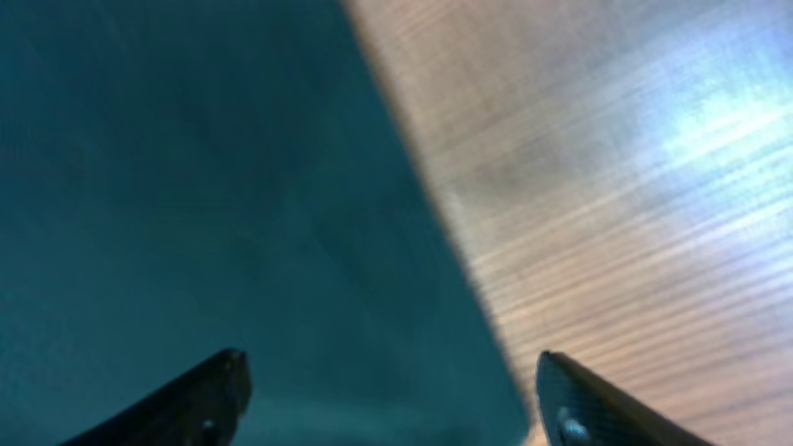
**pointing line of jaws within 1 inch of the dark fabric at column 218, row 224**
nope

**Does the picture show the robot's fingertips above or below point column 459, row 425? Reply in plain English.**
The robot's fingertips appear above point column 459, row 425 in the picture.

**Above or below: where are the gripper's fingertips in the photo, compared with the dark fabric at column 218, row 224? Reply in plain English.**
In the photo, the gripper's fingertips are below the dark fabric at column 218, row 224.

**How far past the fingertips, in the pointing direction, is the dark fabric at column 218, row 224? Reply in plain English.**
Along where the gripper points, the separation between its tips and the dark fabric at column 218, row 224 is 5.9 centimeters.

